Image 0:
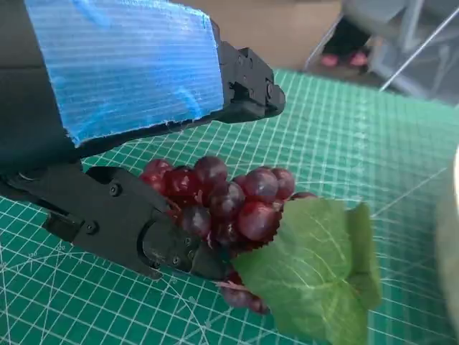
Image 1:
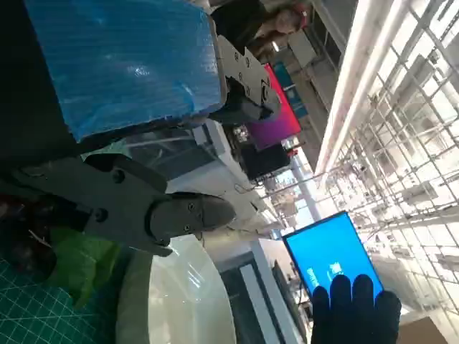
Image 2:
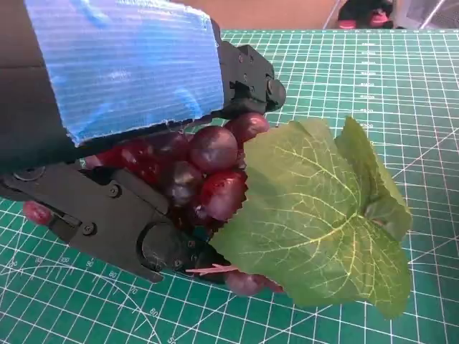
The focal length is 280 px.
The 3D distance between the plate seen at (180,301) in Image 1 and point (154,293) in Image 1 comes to 78 mm.
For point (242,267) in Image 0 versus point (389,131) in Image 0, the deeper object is point (389,131) in Image 0.
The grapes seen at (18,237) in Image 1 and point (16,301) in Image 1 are 46 mm apart.
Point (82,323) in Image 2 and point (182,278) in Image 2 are 54 mm apart.
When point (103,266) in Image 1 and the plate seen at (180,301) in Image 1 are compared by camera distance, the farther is the plate seen at (180,301) in Image 1.
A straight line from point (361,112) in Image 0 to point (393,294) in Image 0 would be 204 mm long.
